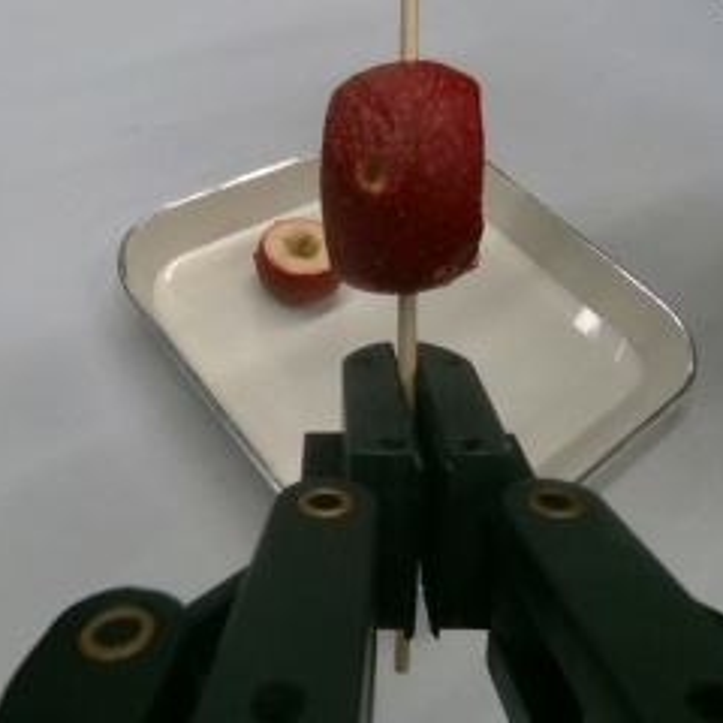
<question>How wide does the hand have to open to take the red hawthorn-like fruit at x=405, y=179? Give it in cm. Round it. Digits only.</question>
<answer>2</answer>
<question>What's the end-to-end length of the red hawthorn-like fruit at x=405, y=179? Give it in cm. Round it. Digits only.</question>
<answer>3</answer>
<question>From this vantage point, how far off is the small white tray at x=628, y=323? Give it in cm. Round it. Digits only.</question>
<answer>23</answer>
